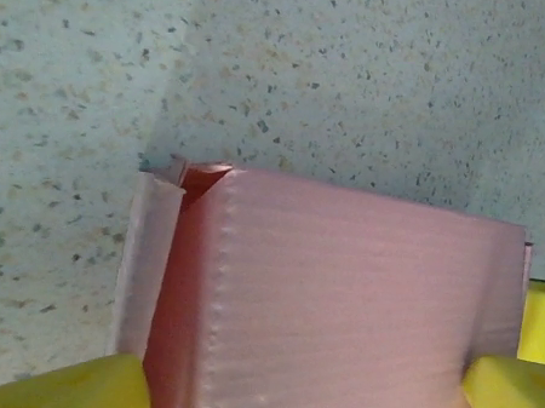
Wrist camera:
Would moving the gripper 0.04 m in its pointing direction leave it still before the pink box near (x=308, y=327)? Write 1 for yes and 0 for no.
0
